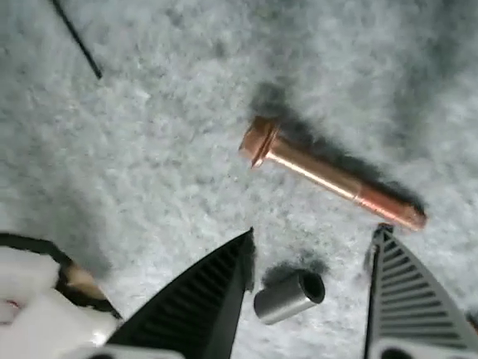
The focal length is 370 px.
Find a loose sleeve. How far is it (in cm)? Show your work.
Location: (289, 294)
Endpoints: (280, 277), (297, 313)
Size in the image = √((297 - 280)² + (313 - 277)²) = 40 px
True size ≈ 1.8 cm
Depth = focal length × true size / size in the image = 370 × 1.8 / 40 = 16.6 cm
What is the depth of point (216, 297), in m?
0.102
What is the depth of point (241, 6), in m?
0.115
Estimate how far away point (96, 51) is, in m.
0.138
